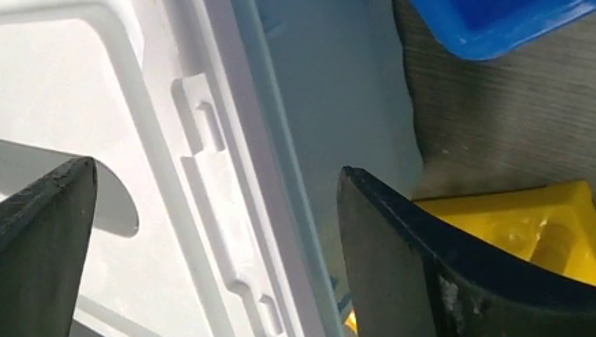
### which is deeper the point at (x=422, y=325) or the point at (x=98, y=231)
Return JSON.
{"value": "point at (x=98, y=231)"}

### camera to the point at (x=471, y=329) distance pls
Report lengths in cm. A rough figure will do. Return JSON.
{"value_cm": 7}

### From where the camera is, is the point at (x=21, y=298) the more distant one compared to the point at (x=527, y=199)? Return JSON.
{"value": false}

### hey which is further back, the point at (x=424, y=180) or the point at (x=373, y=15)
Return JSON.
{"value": "point at (x=424, y=180)"}

